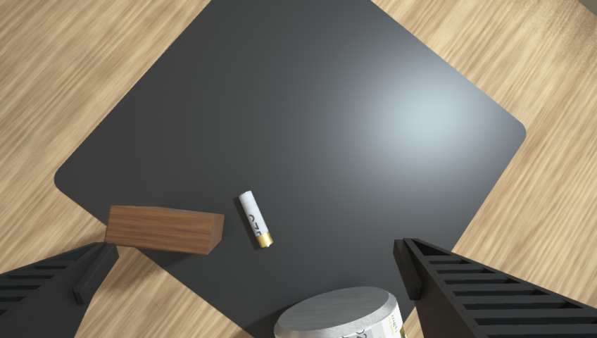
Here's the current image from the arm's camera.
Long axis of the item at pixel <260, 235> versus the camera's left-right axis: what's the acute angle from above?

66 deg

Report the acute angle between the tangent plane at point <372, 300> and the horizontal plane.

90 deg

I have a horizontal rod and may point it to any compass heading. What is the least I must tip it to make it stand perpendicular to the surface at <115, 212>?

90 deg

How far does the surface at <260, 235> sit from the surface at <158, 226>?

11cm

